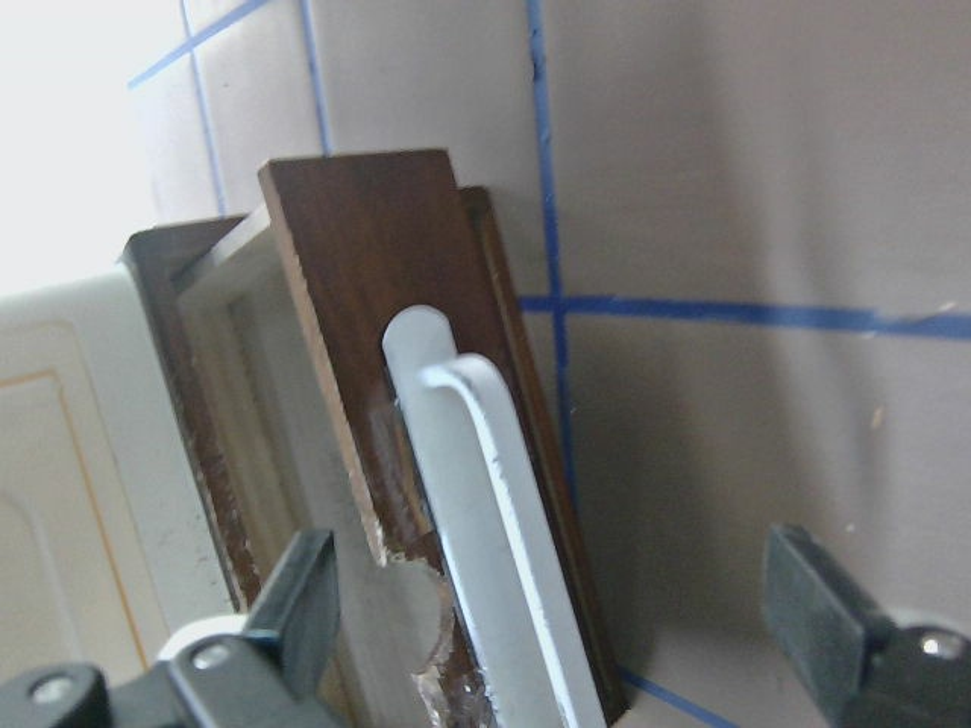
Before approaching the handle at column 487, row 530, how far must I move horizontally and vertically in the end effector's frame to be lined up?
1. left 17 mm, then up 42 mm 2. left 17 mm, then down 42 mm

2

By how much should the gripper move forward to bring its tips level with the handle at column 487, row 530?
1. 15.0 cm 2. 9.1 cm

2

